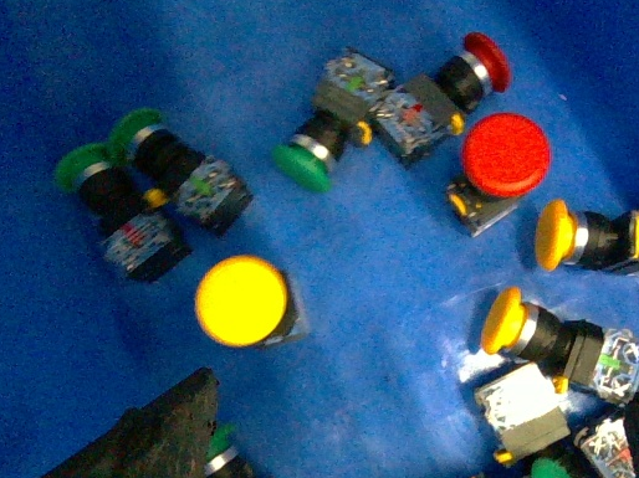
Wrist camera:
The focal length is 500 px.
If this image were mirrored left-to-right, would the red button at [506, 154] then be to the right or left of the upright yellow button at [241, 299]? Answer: left
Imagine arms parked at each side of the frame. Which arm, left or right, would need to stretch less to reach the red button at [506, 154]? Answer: right
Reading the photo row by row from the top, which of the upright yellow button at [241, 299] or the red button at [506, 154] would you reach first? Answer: the red button
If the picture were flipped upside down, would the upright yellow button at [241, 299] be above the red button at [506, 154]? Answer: yes
